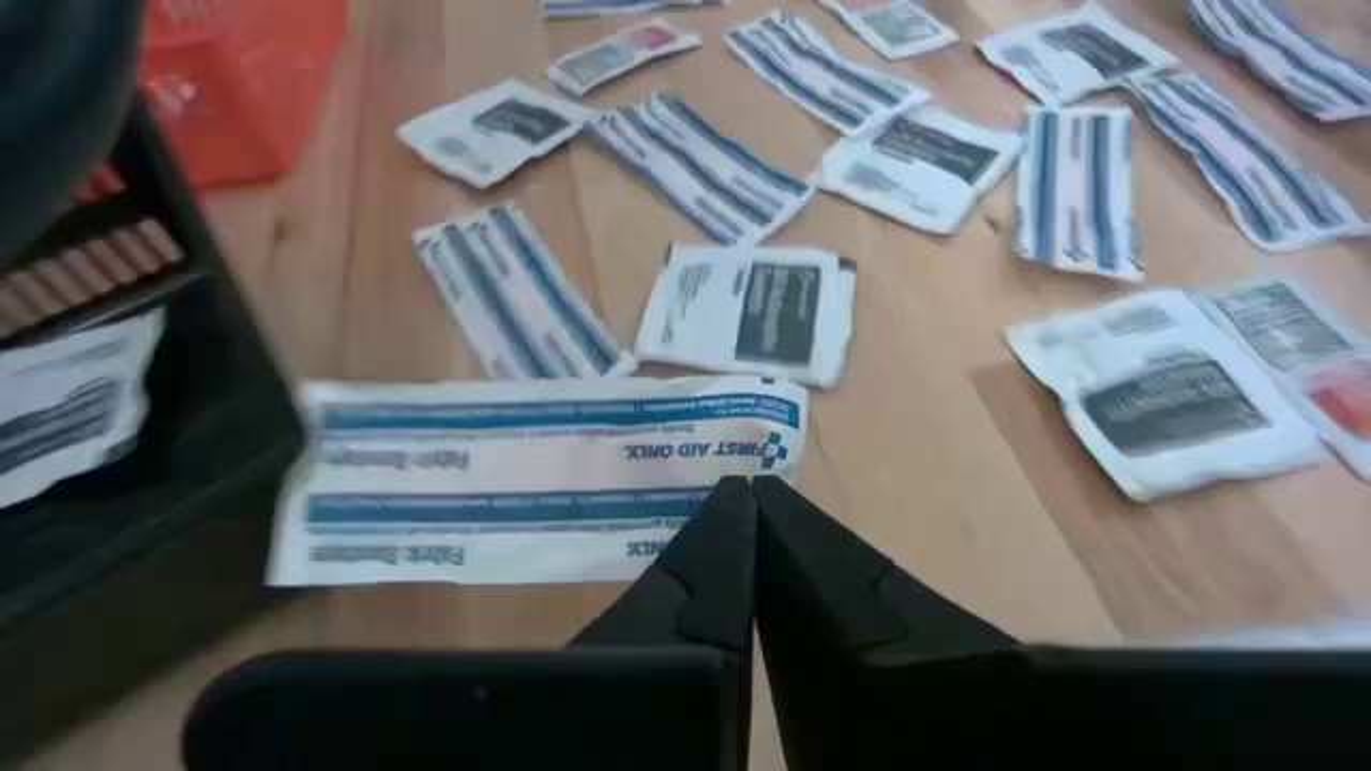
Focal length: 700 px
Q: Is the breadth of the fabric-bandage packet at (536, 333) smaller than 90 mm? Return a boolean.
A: true
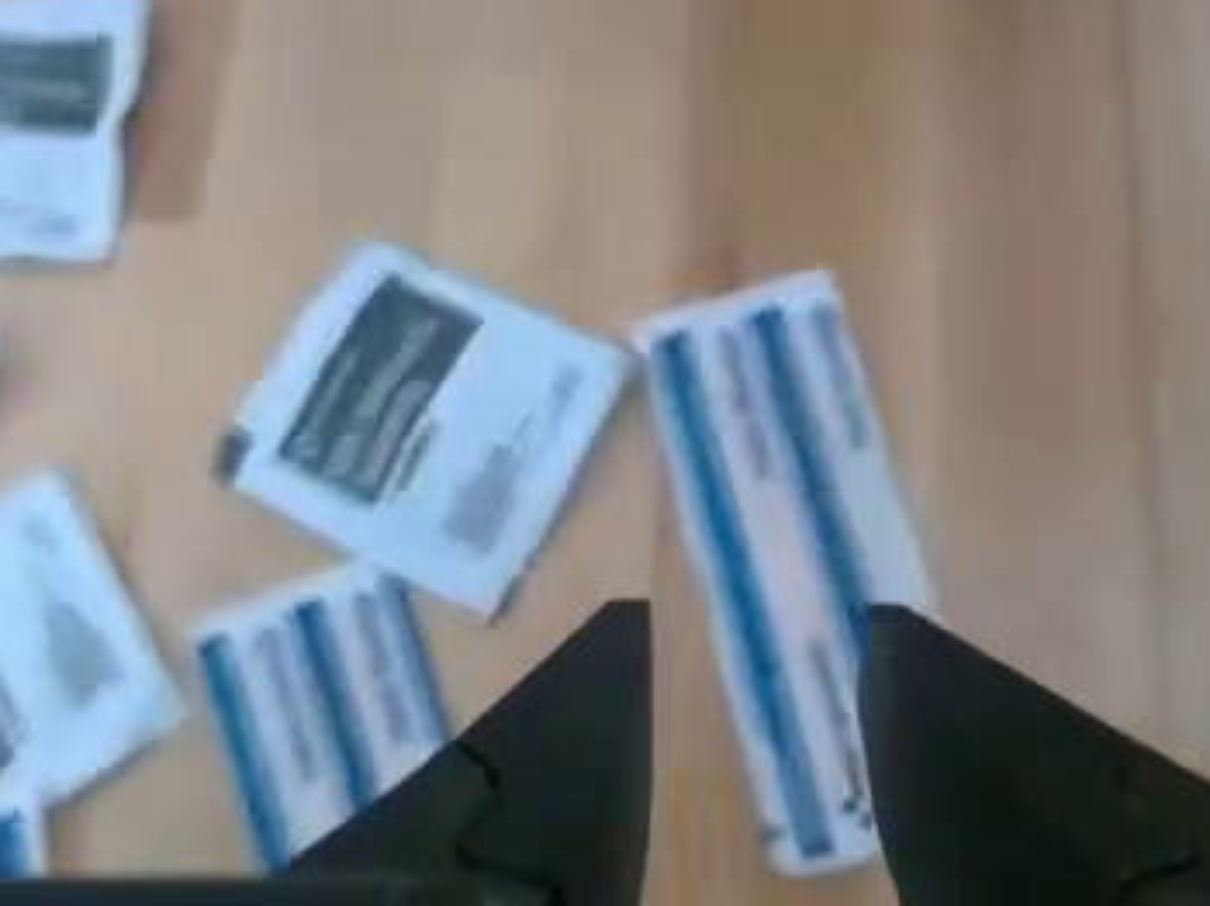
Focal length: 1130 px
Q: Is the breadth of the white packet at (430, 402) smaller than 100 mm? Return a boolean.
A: true
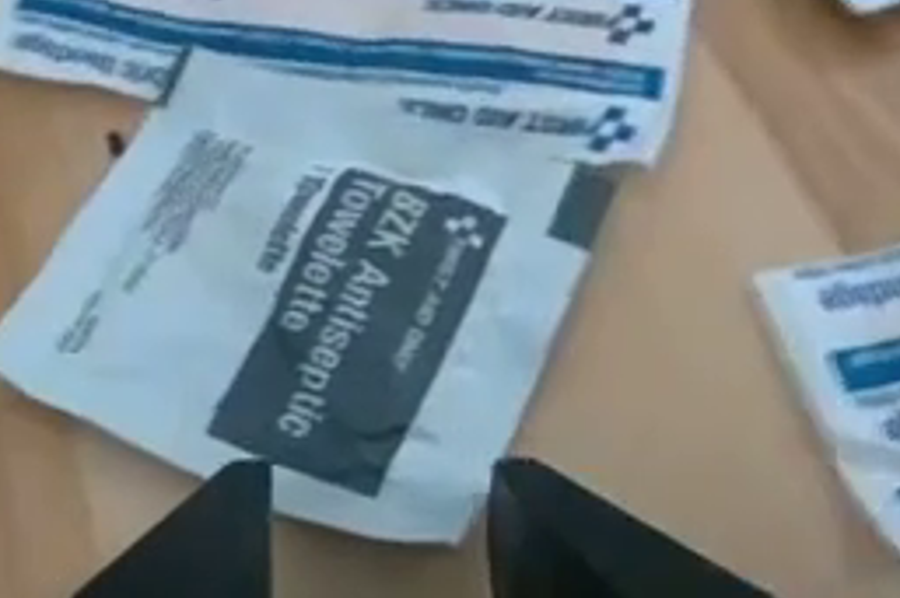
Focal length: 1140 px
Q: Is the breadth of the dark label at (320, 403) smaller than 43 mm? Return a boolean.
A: true
